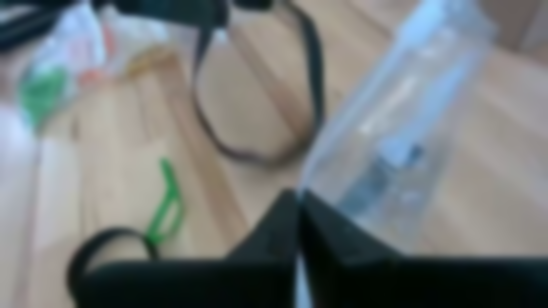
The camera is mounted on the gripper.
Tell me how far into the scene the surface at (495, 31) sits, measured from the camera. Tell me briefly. Roughly 9.8 inches from the viewpoint.
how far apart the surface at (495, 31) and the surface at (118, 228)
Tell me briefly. 14.7 inches
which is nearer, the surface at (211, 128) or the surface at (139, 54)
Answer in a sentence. It's the surface at (211, 128).
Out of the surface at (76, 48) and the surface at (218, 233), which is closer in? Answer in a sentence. I'd say the surface at (218, 233).
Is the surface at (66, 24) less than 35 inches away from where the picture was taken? Yep.
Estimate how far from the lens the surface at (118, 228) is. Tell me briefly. Depth: 9.0 inches.
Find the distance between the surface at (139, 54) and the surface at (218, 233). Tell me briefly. Roughly 10.3 inches.
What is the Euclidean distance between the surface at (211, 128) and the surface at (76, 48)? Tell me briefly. About 10.0 inches apart.
